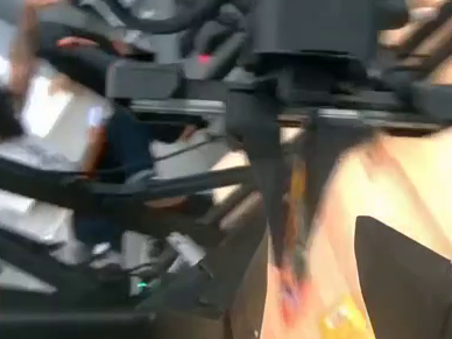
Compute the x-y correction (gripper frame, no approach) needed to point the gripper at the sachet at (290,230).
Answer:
0.2in to the left; 1.4in down.
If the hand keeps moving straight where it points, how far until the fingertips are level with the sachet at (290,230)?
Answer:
~2.6in.
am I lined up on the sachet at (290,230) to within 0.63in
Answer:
No.
